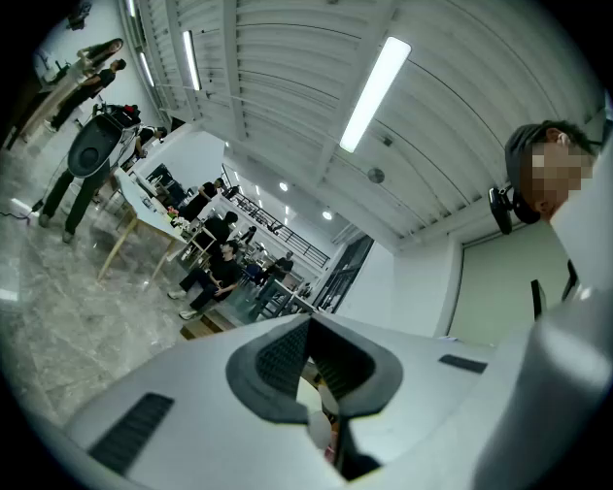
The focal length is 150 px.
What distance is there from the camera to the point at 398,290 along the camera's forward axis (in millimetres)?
1598

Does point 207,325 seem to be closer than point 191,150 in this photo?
Yes

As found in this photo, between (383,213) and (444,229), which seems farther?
(383,213)

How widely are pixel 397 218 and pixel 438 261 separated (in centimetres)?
82.5

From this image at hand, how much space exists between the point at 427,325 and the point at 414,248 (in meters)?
1.165

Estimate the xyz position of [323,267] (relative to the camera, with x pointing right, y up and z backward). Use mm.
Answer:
(538, -731, -4746)

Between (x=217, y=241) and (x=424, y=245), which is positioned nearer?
(x=424, y=245)

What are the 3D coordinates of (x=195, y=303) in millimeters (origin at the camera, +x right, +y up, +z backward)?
(-1091, -576, -1197)

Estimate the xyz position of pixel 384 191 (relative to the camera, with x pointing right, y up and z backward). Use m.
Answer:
(0.972, 0.670, -1.657)

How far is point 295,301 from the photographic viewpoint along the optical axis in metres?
2.005

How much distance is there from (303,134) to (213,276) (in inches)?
80.48

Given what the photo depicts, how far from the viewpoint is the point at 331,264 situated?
186.63 inches

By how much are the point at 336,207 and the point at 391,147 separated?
3.487ft

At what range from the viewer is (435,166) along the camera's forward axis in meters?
1.037

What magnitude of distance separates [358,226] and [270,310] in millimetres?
1943

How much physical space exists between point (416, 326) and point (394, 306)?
44.1 cm

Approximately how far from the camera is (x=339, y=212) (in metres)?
2.129

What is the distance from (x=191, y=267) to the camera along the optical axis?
1676 mm

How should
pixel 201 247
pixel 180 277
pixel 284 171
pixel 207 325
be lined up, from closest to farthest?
pixel 207 325 → pixel 180 277 → pixel 201 247 → pixel 284 171

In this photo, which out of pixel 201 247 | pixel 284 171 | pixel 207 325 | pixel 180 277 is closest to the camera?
pixel 207 325

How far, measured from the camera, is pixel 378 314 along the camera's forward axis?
164.8 centimetres

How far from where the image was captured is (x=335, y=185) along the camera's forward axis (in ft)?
6.708

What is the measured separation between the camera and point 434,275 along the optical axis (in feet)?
3.964
